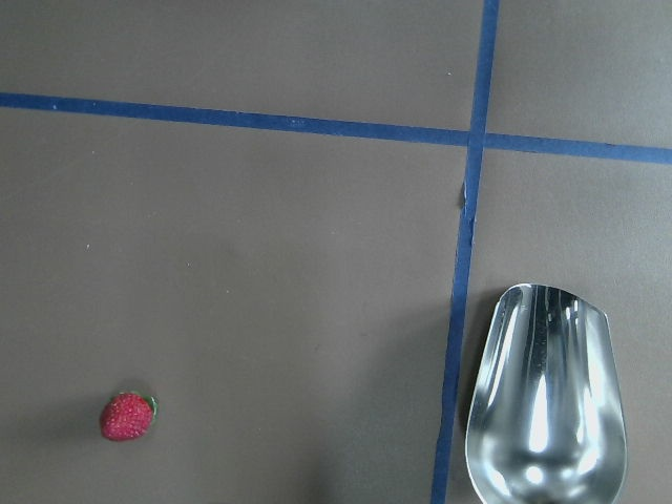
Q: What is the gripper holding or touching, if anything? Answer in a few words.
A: Nothing that can be seen
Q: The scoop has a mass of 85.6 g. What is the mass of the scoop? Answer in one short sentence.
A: The scoop has a mass of 85.6 g.
Q: Please report the distance between the lens and the surface at <96, 231>.
A: 33.4cm
Q: i need the depth for the metal scoop at <546, 403>
A: 31.0cm
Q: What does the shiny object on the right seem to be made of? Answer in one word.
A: Metal
Q: Not the pixel distance, the real one: how far is the metal scoop at <546, 403> from the surface at <584, 46>?
A: 23.4cm
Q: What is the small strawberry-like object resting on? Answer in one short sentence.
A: It is resting on the flat grey-brown surface.
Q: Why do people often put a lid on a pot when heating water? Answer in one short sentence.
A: A lid keeps heat in, so the water boils sooner.
Q: How far off is the surface at <120, 483> from whoever took this picture?
A: 34.1cm
